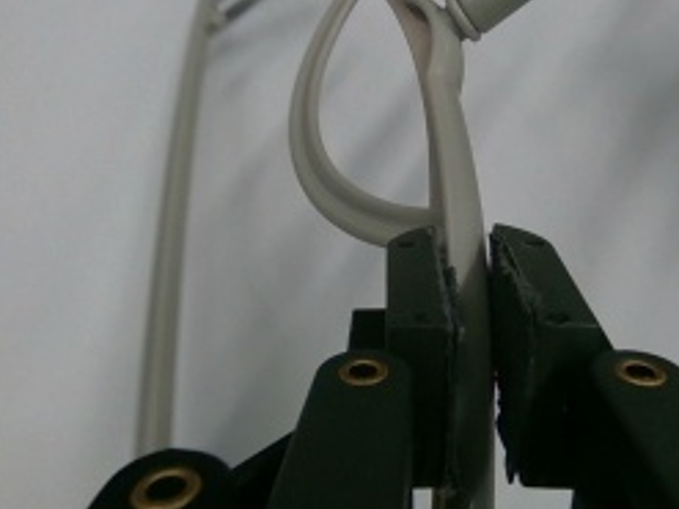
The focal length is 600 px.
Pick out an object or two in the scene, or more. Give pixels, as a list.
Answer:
- hanger (454, 199)

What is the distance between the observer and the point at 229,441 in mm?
197

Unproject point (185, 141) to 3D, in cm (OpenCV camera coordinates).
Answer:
(-6.6, -4.9, 26.8)

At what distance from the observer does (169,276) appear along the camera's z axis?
231 mm

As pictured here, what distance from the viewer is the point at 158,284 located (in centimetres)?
23.0

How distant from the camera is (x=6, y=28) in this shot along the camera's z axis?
314 mm

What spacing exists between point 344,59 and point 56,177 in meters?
0.138

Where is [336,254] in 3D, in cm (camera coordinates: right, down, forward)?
(0.0, 0.0, 23.2)

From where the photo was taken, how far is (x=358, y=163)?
0.839 ft

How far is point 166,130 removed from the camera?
0.892 feet

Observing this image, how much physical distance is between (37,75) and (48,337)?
0.459 feet

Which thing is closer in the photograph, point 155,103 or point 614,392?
point 614,392

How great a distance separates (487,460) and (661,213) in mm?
187

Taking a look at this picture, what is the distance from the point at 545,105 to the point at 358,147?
9.0 centimetres

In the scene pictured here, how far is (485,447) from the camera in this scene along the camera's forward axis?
0.088m

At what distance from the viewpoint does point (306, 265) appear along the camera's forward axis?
0.230 meters

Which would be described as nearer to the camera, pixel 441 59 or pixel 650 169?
pixel 441 59

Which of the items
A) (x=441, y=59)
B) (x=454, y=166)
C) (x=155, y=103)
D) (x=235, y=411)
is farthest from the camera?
(x=155, y=103)
